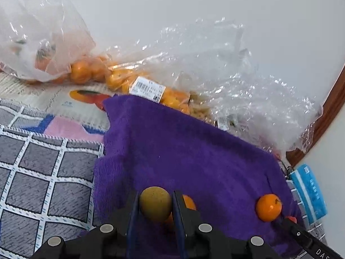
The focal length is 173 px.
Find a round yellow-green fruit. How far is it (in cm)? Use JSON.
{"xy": [155, 207], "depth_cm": 10.6}
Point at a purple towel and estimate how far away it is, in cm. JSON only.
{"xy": [180, 153], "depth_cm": 23.7}
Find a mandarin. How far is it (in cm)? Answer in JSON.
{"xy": [268, 207], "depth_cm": 19.8}
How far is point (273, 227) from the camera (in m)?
0.210
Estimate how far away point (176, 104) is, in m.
0.283
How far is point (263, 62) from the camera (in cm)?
33.8
